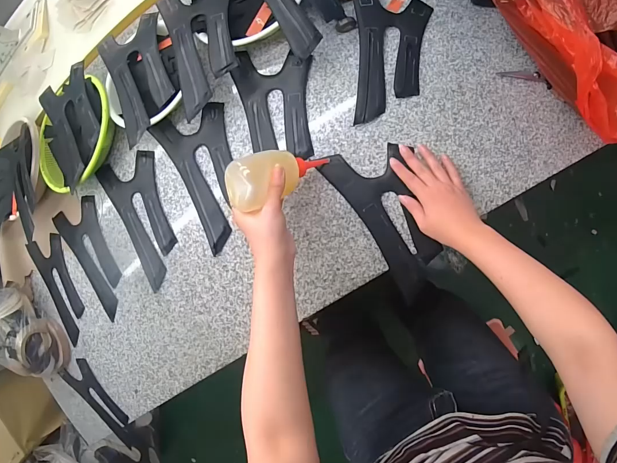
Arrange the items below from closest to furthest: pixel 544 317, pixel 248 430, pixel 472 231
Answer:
pixel 544 317, pixel 248 430, pixel 472 231

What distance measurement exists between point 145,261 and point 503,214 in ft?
3.96

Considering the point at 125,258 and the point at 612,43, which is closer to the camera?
the point at 612,43

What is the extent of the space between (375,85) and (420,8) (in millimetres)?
169

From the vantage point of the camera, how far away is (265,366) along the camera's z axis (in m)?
0.39

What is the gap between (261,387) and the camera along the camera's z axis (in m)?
0.38

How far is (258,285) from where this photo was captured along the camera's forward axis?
0.43 meters

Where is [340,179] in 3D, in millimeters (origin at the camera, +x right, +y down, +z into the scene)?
(47, -80, 545)

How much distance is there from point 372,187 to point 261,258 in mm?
210

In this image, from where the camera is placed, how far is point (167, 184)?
1.934 ft

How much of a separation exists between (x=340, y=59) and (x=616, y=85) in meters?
0.42

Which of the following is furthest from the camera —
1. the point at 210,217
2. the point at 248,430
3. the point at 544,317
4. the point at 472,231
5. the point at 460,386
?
the point at 210,217

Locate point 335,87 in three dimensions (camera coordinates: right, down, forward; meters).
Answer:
(0.032, -0.231, 0.532)

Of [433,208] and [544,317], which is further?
[433,208]

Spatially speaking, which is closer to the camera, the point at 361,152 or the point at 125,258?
the point at 361,152

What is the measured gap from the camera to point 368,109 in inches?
20.51

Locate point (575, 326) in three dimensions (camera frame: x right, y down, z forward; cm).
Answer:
(26.6, 9.2, 27.1)

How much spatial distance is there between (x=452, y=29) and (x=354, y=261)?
42.8 cm

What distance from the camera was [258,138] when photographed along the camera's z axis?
0.55 metres

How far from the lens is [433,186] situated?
48.3 centimetres

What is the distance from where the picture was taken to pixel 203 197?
579 mm

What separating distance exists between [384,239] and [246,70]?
36.9 centimetres

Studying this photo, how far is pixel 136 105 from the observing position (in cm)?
52.2
